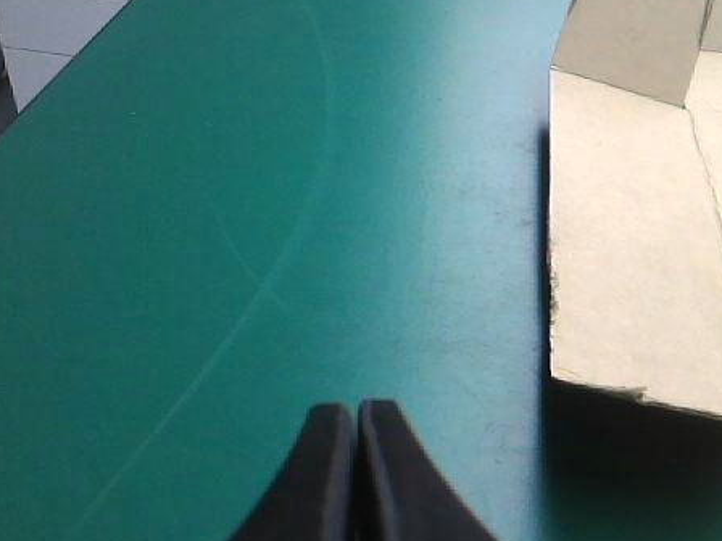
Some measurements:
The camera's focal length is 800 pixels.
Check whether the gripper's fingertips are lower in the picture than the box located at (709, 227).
yes

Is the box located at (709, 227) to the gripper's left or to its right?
right

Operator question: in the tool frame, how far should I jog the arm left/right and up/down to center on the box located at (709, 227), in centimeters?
19.6 to the right; 6.9 down

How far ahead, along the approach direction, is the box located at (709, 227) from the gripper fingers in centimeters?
30.6

